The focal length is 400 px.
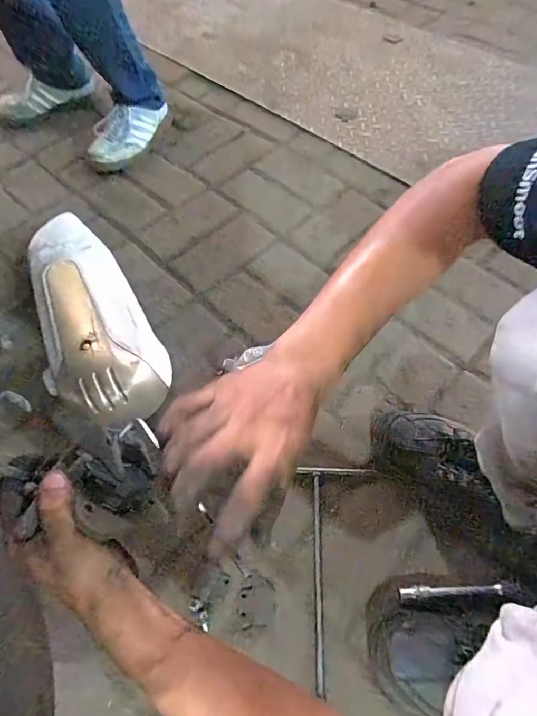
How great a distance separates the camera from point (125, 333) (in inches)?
25.03

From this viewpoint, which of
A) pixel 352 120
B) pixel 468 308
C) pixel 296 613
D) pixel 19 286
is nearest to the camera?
pixel 296 613

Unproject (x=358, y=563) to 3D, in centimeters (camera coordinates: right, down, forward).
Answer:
(12.1, 27.5, 53.8)

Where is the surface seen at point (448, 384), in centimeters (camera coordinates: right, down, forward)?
(29.0, 4.3, 64.7)

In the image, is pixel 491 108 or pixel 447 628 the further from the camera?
pixel 491 108

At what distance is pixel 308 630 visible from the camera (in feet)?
1.63

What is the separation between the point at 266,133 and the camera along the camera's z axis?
1.01 meters

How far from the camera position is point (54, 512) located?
0.24 meters

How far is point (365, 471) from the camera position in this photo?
0.58 metres

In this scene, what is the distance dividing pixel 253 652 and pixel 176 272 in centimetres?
62.8

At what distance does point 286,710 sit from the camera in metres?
0.25

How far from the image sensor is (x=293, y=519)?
1.829 feet

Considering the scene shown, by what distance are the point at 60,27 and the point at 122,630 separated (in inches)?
42.37

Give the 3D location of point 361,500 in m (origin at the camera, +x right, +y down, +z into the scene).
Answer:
(0.131, 0.200, 0.566)

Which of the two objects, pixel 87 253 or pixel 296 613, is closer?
pixel 296 613

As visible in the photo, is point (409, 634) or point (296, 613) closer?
point (409, 634)

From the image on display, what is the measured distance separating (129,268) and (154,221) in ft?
0.43

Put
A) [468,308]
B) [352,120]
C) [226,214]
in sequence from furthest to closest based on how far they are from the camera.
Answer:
[352,120], [226,214], [468,308]

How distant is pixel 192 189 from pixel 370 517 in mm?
758

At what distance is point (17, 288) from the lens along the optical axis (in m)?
0.77

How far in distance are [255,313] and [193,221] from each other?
0.29 meters

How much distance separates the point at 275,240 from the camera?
815 mm

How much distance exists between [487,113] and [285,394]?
1101mm
